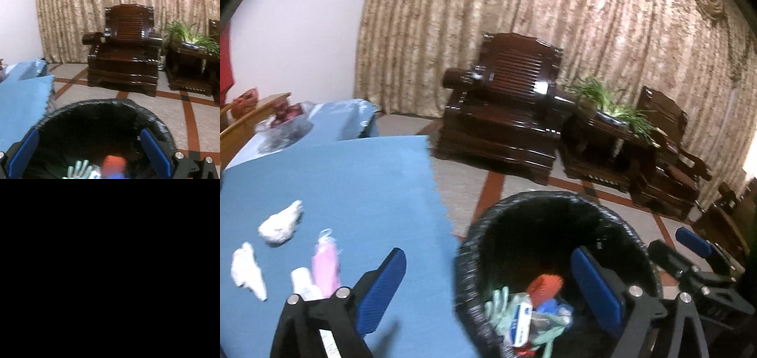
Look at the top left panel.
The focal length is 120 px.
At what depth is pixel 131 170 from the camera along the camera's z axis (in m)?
0.331

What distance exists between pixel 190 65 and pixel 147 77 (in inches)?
26.17

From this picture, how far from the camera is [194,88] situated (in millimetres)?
1270

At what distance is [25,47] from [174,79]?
8.364 feet

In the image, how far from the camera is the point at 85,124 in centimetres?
34.9

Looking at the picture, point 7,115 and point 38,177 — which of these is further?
point 7,115

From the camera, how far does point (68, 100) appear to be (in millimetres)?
1261

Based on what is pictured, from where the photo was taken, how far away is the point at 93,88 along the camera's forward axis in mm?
1451

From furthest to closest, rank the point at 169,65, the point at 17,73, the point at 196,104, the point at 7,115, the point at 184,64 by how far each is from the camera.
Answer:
the point at 169,65, the point at 184,64, the point at 196,104, the point at 17,73, the point at 7,115

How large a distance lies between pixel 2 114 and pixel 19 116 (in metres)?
0.100

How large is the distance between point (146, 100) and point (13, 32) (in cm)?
238.5

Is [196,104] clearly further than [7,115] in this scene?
Yes

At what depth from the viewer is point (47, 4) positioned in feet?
5.962

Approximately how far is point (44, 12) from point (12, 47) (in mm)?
996

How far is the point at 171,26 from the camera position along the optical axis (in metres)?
1.356

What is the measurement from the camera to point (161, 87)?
4.630 ft

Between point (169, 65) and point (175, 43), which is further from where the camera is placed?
point (169, 65)

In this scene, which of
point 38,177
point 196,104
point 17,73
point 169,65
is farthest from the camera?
point 169,65

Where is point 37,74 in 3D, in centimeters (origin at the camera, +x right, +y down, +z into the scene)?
(-63.4, -14.4, 95.1)

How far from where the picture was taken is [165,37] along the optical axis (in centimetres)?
154.5

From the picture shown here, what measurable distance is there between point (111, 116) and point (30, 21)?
2.657 metres

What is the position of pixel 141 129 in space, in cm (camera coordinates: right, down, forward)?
(8.0, 9.5, 28.8)

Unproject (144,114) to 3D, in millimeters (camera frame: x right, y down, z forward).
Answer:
(85, 59, 290)
